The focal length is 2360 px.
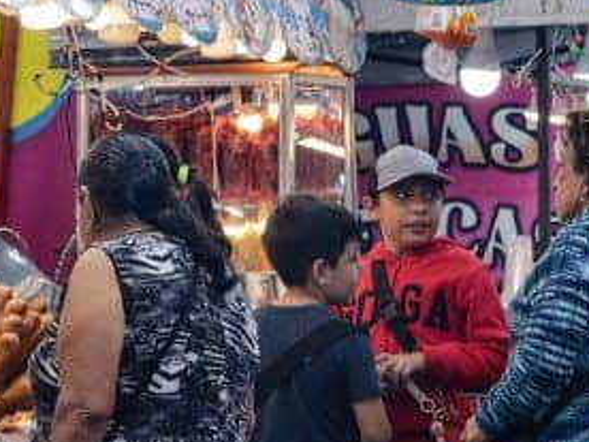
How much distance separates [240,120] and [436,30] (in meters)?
0.95

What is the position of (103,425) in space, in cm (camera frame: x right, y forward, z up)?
(-42, 519, -45)

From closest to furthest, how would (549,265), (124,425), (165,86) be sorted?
(124,425), (549,265), (165,86)

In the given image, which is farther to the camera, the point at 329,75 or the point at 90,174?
the point at 329,75

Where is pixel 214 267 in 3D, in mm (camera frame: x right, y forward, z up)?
(-183, 5403, -107)

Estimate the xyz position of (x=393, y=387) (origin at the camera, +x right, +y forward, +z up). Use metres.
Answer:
(0.31, 7.36, -0.52)

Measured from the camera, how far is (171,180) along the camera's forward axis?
5.41m

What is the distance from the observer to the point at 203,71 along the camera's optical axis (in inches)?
414

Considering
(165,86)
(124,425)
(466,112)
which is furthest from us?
(466,112)

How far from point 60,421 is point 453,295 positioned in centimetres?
257

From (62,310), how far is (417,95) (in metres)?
7.52

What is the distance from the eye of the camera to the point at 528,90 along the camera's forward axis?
42.6ft

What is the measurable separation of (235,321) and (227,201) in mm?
5146

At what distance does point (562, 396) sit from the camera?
248 inches

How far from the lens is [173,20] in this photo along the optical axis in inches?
335

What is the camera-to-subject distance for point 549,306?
629cm

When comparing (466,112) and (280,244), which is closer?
(280,244)

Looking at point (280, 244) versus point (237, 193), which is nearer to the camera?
point (280, 244)

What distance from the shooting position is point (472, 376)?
7399 millimetres

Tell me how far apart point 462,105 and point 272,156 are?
7.69ft

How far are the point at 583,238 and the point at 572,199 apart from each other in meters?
0.24

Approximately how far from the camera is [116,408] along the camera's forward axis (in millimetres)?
5251

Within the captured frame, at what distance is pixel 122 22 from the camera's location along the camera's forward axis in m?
8.39
